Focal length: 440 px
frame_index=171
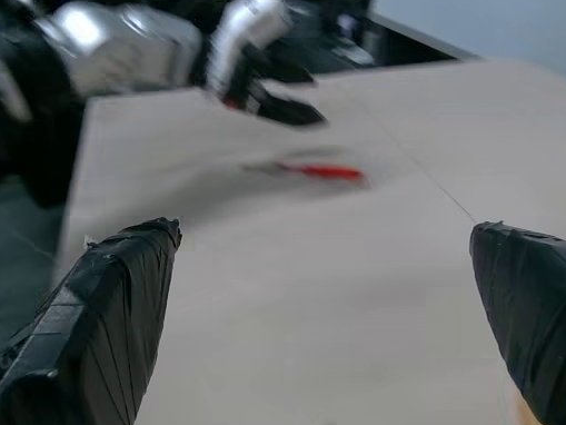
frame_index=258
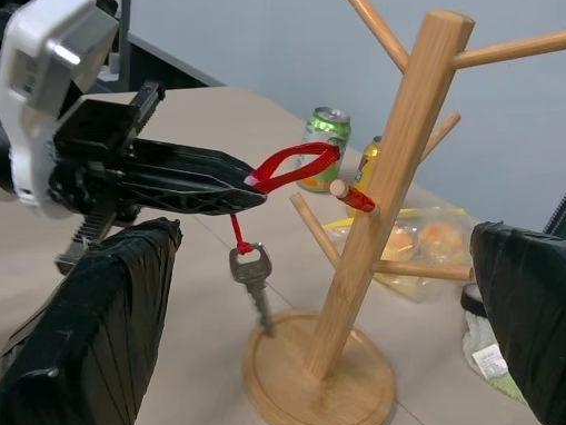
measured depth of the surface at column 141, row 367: 8 centimeters.
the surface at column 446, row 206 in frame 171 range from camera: 44 centimeters.
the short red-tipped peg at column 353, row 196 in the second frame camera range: 24 centimeters.
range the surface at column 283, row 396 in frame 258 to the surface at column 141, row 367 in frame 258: 28 centimeters.
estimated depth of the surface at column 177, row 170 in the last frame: 22 centimeters.
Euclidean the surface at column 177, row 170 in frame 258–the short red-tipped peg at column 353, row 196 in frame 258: 9 centimeters.
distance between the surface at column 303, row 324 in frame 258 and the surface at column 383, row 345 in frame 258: 8 centimeters.
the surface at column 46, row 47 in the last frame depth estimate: 17 centimeters.
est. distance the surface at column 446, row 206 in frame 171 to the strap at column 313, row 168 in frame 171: 14 centimeters.
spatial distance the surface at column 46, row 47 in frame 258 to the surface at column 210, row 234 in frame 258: 34 centimeters.
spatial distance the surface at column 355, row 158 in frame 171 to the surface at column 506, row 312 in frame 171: 42 centimeters.
